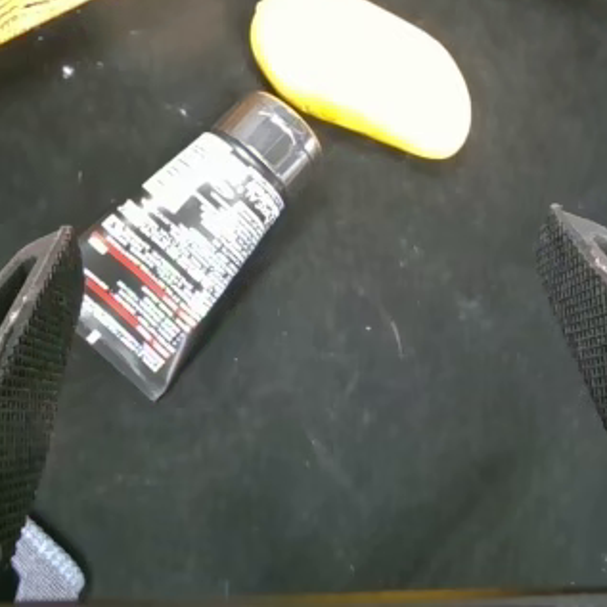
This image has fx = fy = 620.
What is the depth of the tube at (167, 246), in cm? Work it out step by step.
Real span ≈ 13.0 cm
Endpoints: (100, 352), (265, 94)
Span in pixels = √((265 − 100)² + (352 − 94)²) = 306 px
Distance = focal length × real span ÷ span in pixels = 620 × 13.0 ÷ 306 = 26.3 cm
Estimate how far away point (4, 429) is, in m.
0.083
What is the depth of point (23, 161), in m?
0.273
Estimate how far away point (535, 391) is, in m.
0.306
